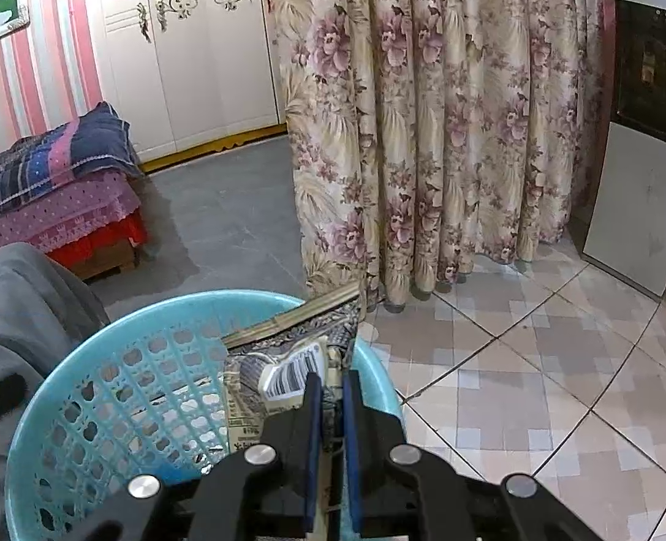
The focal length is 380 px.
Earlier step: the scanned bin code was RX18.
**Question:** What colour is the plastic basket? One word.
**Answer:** Blue

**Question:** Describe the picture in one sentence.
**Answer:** A gripper holds a printed packet over a perforated plastic basket in a room with floral curtains and a tiled floor.

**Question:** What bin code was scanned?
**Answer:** RX18

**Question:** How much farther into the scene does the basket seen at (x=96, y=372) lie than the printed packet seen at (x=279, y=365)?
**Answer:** 10.1 cm

